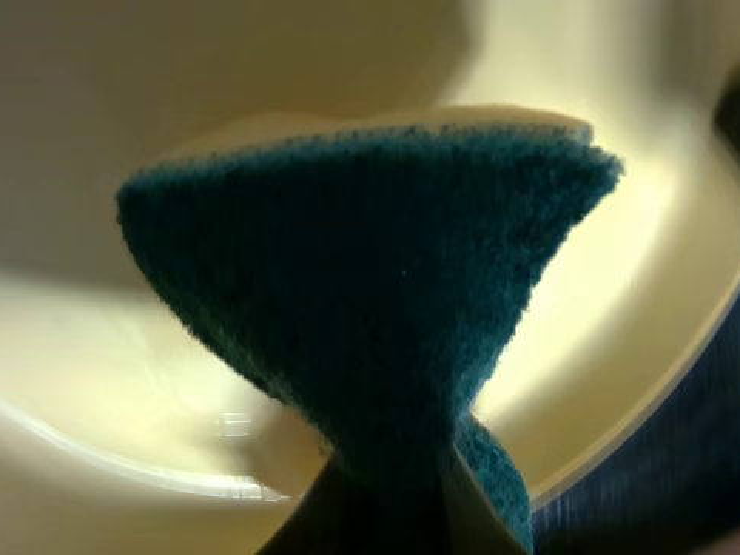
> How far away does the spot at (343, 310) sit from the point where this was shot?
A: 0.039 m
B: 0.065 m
B: 0.065 m
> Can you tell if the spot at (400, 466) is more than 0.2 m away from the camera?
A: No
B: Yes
A: No
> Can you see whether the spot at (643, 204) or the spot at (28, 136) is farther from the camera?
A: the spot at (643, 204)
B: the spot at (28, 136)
A: the spot at (643, 204)
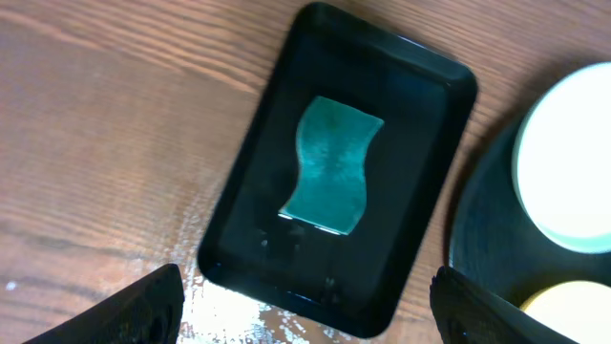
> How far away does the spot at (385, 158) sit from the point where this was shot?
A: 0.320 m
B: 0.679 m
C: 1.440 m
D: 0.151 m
A: 0.320 m
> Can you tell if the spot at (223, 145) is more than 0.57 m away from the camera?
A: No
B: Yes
A: No
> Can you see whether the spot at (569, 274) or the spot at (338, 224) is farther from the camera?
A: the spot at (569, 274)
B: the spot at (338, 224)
A: the spot at (569, 274)
